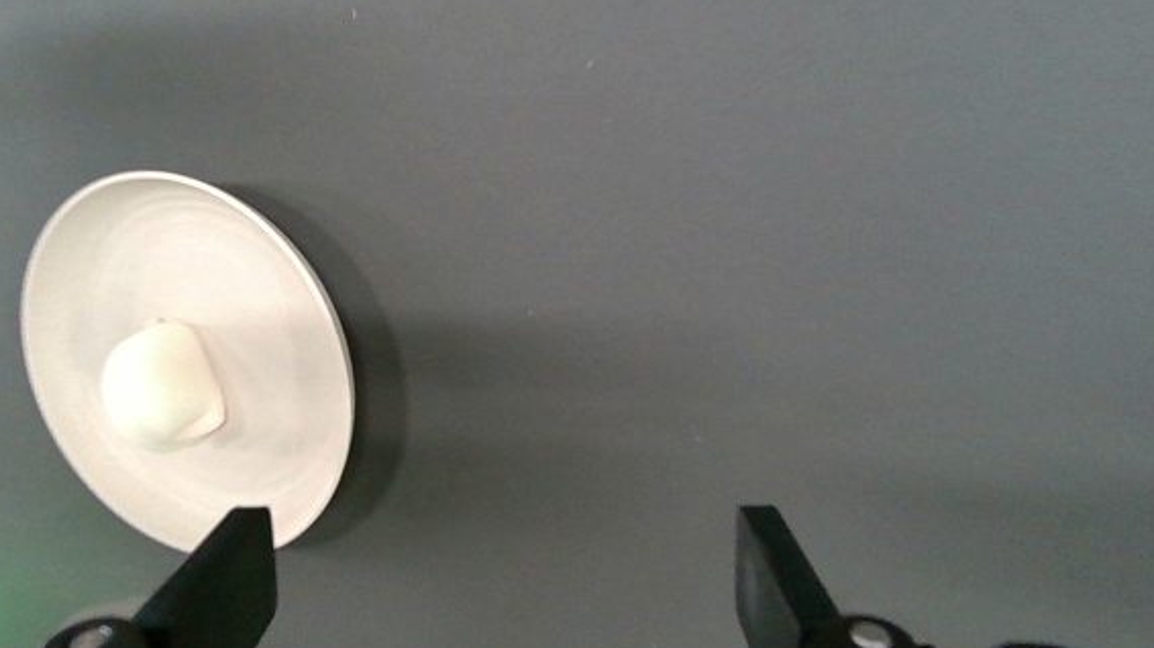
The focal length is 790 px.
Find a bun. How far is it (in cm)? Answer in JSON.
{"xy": [158, 386], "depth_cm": 37.3}
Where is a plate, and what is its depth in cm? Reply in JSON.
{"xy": [272, 373], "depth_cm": 39.2}
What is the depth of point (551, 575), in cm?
37.5
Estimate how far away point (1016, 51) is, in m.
0.27
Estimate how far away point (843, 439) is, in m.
0.32
